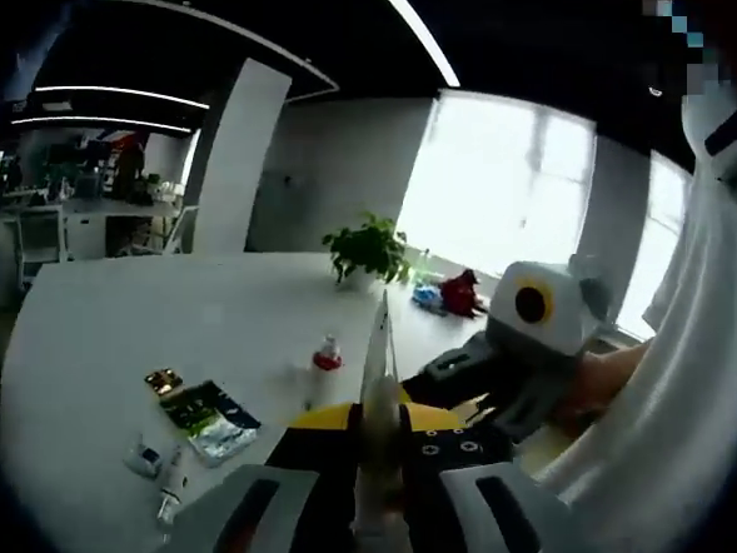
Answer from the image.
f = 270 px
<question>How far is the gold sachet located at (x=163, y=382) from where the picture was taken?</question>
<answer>34.2 centimetres</answer>
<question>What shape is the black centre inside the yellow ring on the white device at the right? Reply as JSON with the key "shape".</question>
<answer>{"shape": "round"}</answer>
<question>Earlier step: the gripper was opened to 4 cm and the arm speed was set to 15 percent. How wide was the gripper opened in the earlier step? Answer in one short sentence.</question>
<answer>The gripper was opened to 4 cm.</answer>
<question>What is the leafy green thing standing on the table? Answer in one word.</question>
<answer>Plant</answer>
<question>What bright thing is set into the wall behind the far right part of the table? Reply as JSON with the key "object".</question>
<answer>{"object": "window"}</answer>
